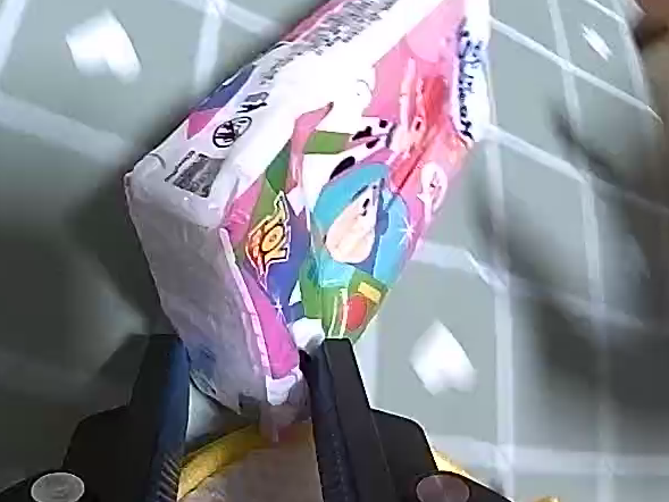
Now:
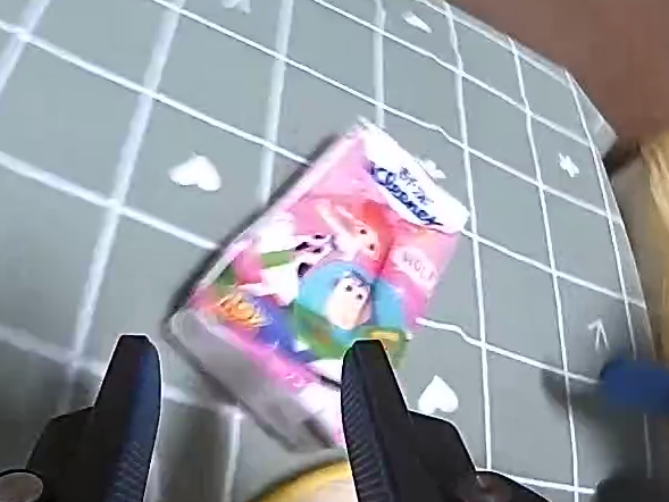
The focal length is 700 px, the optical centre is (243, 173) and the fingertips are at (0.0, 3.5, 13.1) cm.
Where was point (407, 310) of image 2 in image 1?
[405, 246]
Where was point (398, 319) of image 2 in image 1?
[391, 261]
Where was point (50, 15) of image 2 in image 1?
out of view
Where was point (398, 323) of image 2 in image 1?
[389, 268]
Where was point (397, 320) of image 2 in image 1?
[391, 263]
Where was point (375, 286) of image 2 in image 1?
[387, 209]
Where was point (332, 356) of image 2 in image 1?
[317, 316]
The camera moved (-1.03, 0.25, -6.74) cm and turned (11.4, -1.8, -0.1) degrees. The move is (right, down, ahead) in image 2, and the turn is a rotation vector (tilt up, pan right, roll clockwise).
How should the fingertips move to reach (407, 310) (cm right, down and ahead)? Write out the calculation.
Match in image 1: (405, 246)
Lens distortion: small
Corrected for the turn = (405, 246) rotated by (-11.4, 1.8, 0.1) degrees = (436, 393)
Shift in y = 393 - 310 = 83 px
Pixels from centre = 393 - 173 = 220 px
Depth = (focal length · move down - pixels from centre · move ahead) / shift = (700 · 0.25 - 220 · (-6.74)) / 83 = (175 - (-1482.8)) / 83 = 1657.8 / 83 = 20.0 cm
Right of the camera ≈ 4.8 cm
Down from the camera ≈ 4.1 cm
From the fingertips = (right, down, depth) - fingertips = (4.8, 4.1, 20.0) - (0.0, 3.5, 13.1) = (4.8, 0.6, 6.9) cm
Would the fingertips close on that exact spot? no
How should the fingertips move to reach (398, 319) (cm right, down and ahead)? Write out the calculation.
Match in image 1: (391, 261)
Lens distortion: small
Corrected for the turn = (391, 261) rotated by (-11.4, 1.8, 0.1) degrees = (421, 410)
Shift in y = 410 - 319 = 91 px
Pixels from centre = 410 - 173 = 237 px
Depth = (focal length · move down - pixels from centre · move ahead) / shift = (700 · 0.25 - 237 · (-6.74)) / 91 = (175 - (-1597.38)) / 91 = 1772.38 / 91 = 19.5 cm
Right of the camera ≈ 4.5 cm
Down from the camera ≈ 4.2 cm
From the fingertips = (right, down, depth) - fingertips = (4.5, 4.2, 19.5) - (0.0, 3.5, 13.1) = (4.5, 0.7, 6.4) cm
Would the fingertips close on that exact spot? no
